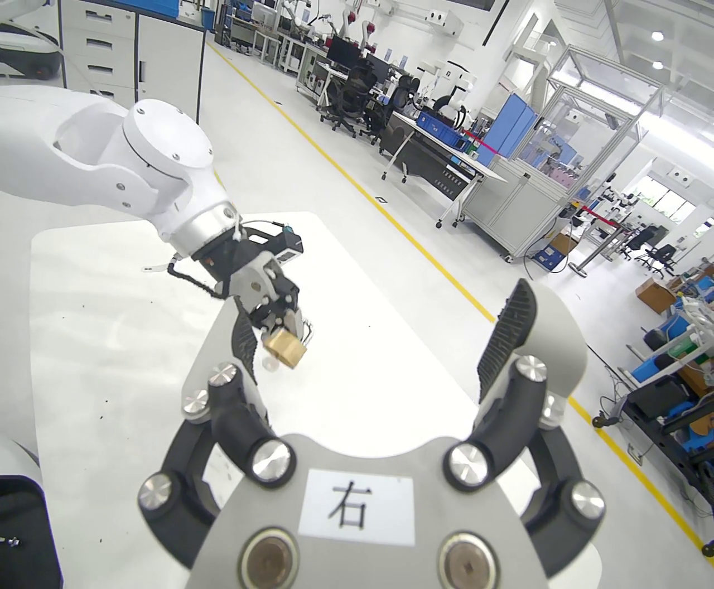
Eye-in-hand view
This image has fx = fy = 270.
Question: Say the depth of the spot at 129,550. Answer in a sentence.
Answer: Seen from the camera, the spot at 129,550 lies at a depth of 23.7 cm.

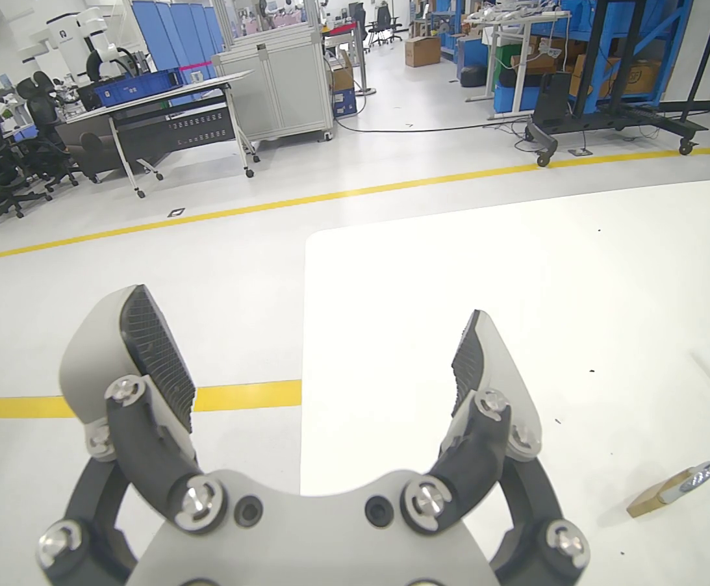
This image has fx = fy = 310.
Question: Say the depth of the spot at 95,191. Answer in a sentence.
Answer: Seen from the camera, the spot at 95,191 lies at a depth of 317.6 cm.

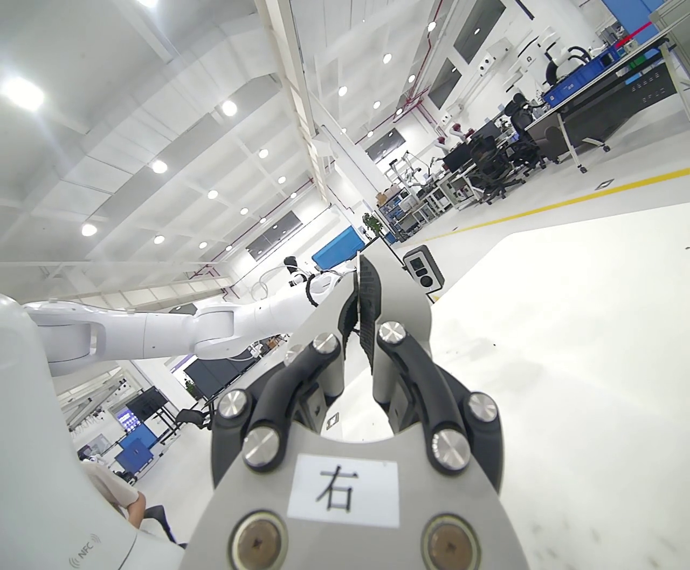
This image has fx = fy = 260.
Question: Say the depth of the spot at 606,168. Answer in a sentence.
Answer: Seen from the camera, the spot at 606,168 lies at a depth of 233.5 cm.

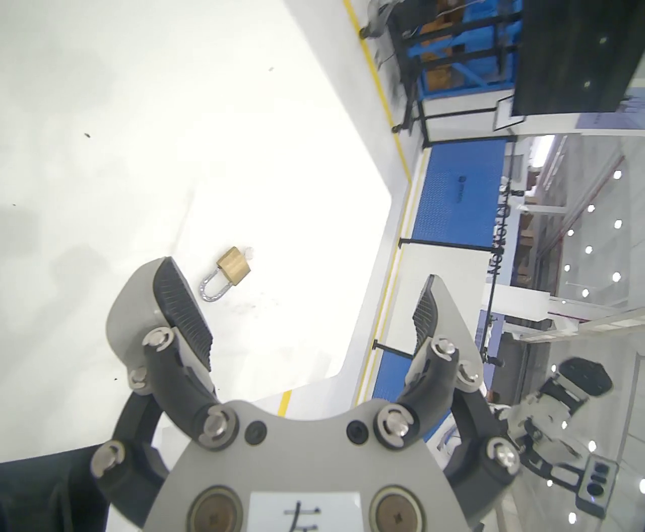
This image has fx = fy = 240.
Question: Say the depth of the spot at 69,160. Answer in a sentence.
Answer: Seen from the camera, the spot at 69,160 lies at a depth of 18.4 cm.

